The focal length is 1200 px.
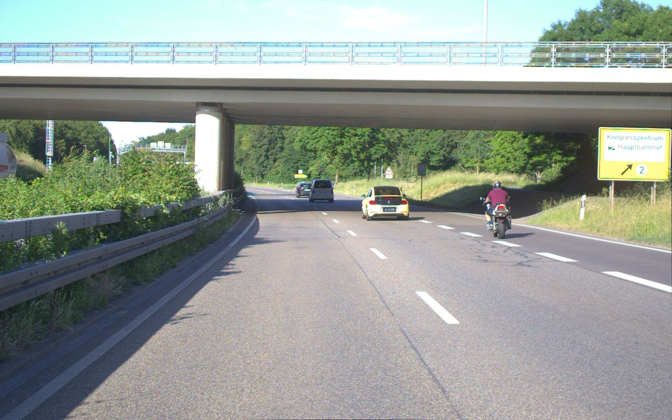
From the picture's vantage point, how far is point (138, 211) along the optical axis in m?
18.2

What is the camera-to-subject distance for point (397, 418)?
7.83m

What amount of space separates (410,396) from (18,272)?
4002 millimetres

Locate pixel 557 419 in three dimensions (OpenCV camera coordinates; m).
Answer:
(1.46, 1.38, 7.81)

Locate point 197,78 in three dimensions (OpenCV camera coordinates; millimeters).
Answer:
(-6401, -5925, 56154)

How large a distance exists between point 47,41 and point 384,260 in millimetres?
37757

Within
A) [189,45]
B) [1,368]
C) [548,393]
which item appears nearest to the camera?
[548,393]

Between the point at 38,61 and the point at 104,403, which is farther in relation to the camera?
the point at 38,61

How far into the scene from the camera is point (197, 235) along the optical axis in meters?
27.0

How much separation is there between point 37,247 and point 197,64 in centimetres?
4282

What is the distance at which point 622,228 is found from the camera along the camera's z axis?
1436 inches

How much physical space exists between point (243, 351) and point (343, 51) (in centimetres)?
4206

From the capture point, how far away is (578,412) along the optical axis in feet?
26.5

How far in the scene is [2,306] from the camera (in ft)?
32.4

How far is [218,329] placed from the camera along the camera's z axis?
41.3ft

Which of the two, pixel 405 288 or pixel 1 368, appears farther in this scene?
pixel 405 288

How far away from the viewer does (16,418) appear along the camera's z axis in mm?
7739

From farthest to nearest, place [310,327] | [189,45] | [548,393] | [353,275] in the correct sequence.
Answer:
[189,45] > [353,275] > [310,327] > [548,393]

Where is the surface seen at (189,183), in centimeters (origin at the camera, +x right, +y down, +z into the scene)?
(-341, -52, 2847)

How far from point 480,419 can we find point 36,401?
3.08 metres

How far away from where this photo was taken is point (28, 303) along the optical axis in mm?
10830

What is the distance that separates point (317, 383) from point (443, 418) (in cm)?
151
